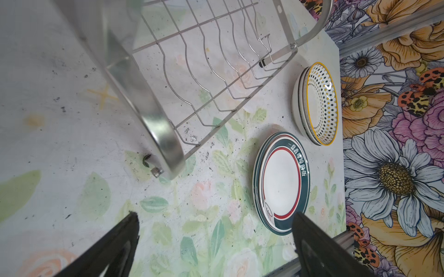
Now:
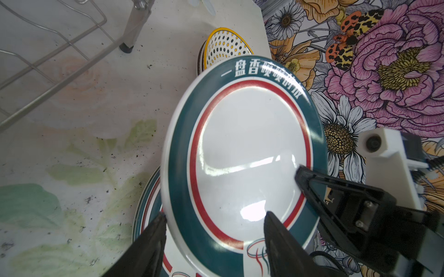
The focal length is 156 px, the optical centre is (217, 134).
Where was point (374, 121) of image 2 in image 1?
[441, 170]
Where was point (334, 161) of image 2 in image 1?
[388, 199]
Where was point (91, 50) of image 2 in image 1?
[249, 62]
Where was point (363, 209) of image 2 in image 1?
moved
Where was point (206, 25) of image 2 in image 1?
[301, 57]
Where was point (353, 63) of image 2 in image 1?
[427, 112]
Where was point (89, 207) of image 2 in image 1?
[235, 143]
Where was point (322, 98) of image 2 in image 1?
[386, 137]
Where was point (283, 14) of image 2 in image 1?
[360, 56]
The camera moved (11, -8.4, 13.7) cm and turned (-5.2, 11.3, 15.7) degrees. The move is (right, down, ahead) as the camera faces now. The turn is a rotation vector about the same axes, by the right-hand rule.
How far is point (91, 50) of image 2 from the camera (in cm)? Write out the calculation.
In image 1: (249, 62)
Lens distortion: small, but non-square pixels can throw off triangulation
Depth by eye ≈ 18.7 cm
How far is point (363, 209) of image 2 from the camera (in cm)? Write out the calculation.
In image 1: it moved, so can't triangulate
Depth by eye ≈ 15.6 cm
